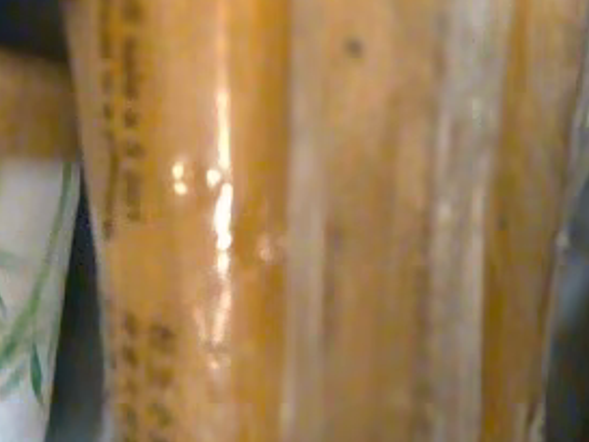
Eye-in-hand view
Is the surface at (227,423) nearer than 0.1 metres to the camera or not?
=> Yes
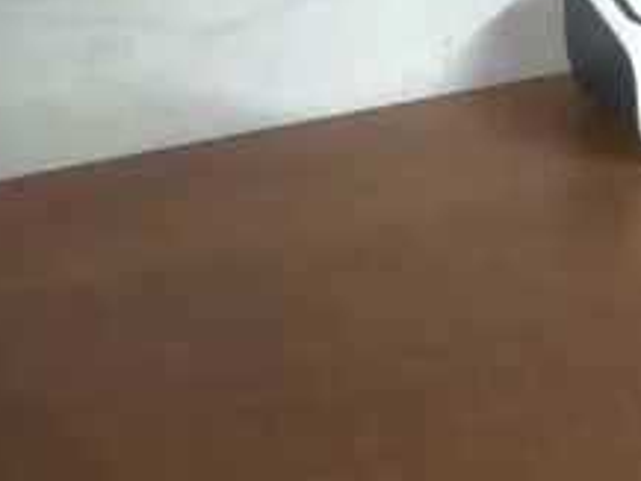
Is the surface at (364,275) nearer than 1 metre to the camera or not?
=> Yes
